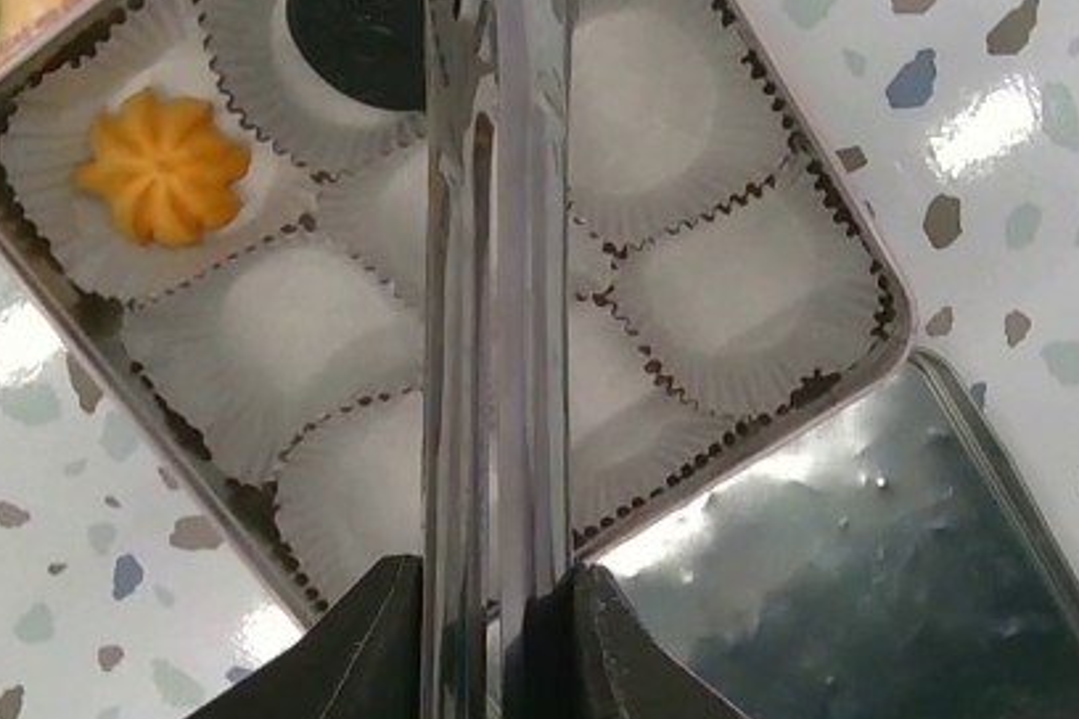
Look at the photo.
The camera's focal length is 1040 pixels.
Does the width of the orange flower cookie @ (167,165) exceed 0.074 meters? Answer yes or no.
No.
The orange flower cookie @ (167,165) is the destination. Which way should the black cookie @ (347,19) be pushed: left or right?
Left.
Taking the orange flower cookie @ (167,165) as the starting point, is the black cookie @ (347,19) up or down in the frame?
Up.
